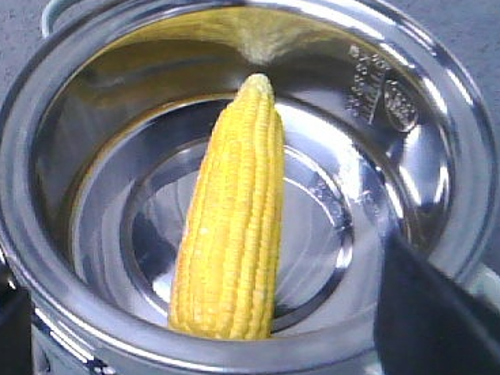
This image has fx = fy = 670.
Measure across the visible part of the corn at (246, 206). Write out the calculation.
Real size ~ 4.7 cm
Edges: (192, 202), (280, 209)
Apparent size = sqrt((280 - 192)**2 + (209 - 202)**2) = 88 px
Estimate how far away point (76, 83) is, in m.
0.368
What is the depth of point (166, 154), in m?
0.430
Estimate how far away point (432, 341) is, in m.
0.092
